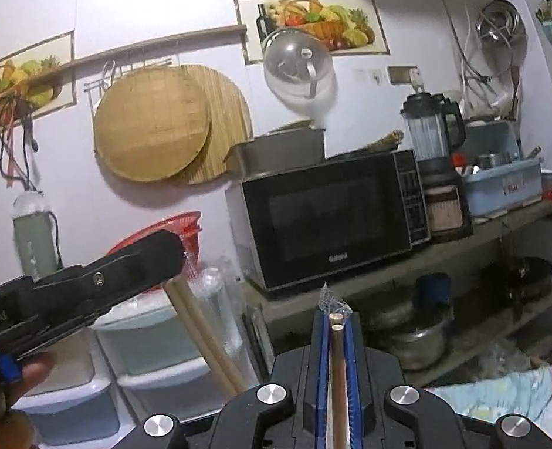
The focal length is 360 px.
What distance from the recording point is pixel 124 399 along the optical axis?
2.708 ft

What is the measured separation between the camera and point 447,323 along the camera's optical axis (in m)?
0.920

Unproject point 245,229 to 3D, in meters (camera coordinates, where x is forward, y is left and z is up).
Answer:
(0.892, 0.076, -0.011)

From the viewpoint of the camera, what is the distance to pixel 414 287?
1105mm

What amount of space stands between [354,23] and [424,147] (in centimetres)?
65.1

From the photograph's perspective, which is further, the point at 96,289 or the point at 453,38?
the point at 453,38

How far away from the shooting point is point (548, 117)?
1243 millimetres

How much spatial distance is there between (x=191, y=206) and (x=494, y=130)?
1158 mm

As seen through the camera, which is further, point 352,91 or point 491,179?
point 352,91

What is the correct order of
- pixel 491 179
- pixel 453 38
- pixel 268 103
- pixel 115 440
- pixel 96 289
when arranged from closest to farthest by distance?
pixel 96 289 < pixel 115 440 < pixel 491 179 < pixel 268 103 < pixel 453 38

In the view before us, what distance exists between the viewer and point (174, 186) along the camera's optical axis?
3.666ft

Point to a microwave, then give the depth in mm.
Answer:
(332,218), 845 mm

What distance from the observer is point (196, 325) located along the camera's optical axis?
150 millimetres

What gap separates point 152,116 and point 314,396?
44.25 inches

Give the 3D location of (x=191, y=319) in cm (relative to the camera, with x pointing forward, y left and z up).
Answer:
(15.0, 3.8, -4.1)

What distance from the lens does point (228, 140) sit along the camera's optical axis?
1.132 m

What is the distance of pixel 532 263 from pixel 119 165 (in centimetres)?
156.4

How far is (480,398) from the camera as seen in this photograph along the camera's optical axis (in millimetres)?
531
